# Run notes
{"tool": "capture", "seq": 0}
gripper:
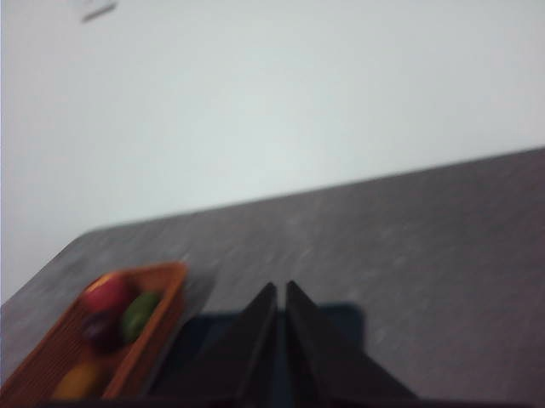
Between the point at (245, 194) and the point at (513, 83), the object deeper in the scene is the point at (245, 194).
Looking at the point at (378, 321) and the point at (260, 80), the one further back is the point at (260, 80).
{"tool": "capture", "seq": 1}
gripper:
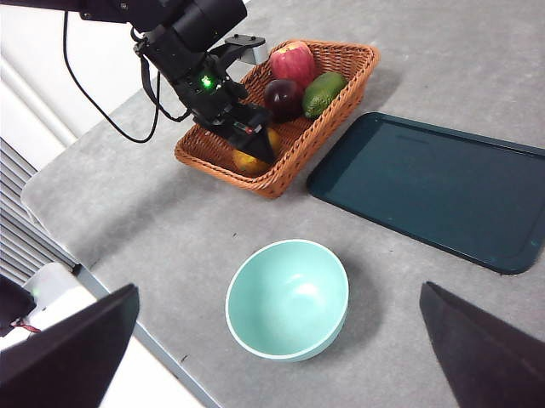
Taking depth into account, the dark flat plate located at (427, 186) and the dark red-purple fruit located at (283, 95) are 237mm apart.
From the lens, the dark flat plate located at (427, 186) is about 450mm away.
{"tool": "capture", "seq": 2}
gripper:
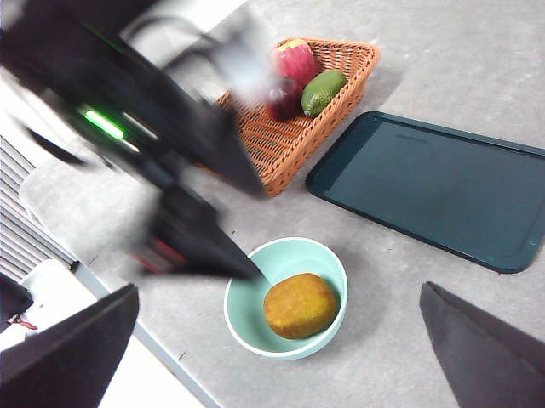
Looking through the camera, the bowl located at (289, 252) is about 419mm away.
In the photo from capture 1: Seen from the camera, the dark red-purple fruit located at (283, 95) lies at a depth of 552mm.
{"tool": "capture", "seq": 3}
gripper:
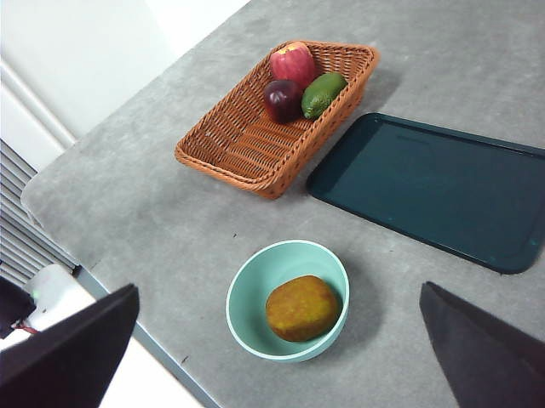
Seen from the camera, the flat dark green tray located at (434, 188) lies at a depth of 445mm.
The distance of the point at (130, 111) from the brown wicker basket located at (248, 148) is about 350mm.
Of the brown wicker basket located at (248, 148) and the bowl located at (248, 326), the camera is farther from the brown wicker basket.
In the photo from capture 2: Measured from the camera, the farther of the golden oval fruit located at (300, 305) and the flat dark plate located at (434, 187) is the flat dark plate.
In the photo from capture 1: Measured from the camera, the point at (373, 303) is 388mm away.
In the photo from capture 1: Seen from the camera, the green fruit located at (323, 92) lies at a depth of 533mm.
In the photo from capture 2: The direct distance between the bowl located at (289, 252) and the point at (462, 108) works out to 310mm.
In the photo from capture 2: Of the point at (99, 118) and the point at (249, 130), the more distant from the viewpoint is the point at (249, 130).
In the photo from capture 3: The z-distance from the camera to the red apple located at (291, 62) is 578mm.
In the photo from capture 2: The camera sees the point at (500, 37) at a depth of 582mm.
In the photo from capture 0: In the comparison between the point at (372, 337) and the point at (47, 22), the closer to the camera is the point at (372, 337).
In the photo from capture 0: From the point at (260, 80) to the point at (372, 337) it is 510mm.
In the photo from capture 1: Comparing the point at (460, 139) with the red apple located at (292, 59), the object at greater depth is the red apple located at (292, 59).
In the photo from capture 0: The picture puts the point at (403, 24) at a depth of 635mm.
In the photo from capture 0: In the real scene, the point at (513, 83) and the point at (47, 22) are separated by 896mm, point to point.
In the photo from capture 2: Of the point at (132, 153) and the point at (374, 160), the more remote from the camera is the point at (374, 160).
